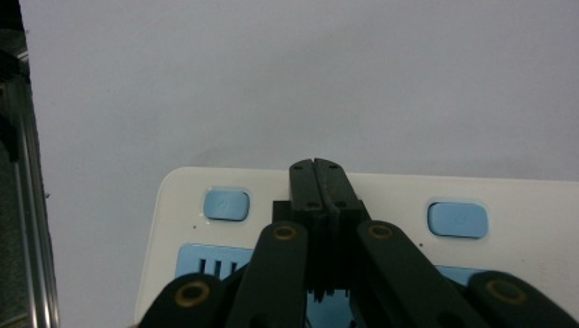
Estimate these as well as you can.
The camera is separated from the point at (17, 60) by one thousand two hundred ten millimetres.
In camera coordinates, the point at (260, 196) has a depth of one hundred nineteen millimetres.
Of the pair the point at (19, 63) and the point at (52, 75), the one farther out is the point at (19, 63).
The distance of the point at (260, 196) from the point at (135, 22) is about one hundred fifty-eight millimetres.
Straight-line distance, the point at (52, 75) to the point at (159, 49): seventy-six millimetres.
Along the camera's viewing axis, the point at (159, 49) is one hundred eighty-five millimetres out.
